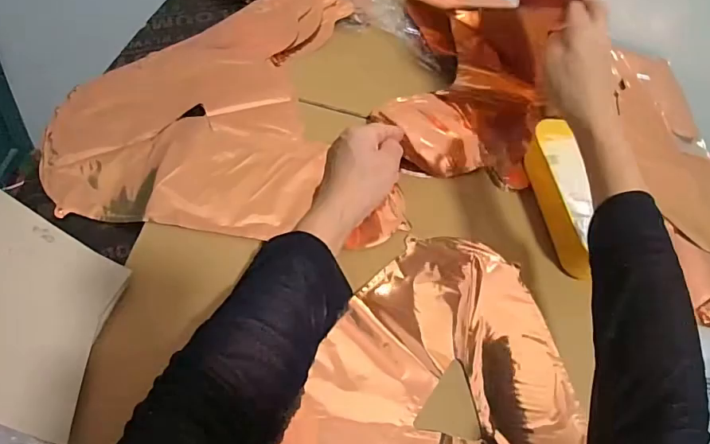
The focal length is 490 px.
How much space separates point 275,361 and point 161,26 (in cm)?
54.0

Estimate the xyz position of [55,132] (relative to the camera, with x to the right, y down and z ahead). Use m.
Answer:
(-0.350, -0.103, 0.487)

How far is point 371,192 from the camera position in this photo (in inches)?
17.28

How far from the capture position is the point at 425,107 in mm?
587

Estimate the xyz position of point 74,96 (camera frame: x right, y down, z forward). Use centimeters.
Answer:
(-35.4, -15.6, 52.9)

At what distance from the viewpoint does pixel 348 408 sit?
37.6 centimetres

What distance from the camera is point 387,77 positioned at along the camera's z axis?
1.995ft

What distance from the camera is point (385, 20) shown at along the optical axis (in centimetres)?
66.9

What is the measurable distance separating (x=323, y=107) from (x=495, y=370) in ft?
1.14

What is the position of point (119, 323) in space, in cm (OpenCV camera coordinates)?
(-19.5, 8.5, 36.7)

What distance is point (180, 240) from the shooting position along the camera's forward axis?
0.43 metres

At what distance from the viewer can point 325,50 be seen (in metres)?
0.61

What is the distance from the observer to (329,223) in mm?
412

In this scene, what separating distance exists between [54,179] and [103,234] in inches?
4.04

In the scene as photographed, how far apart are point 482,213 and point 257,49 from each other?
34.9cm

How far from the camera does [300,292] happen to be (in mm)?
367
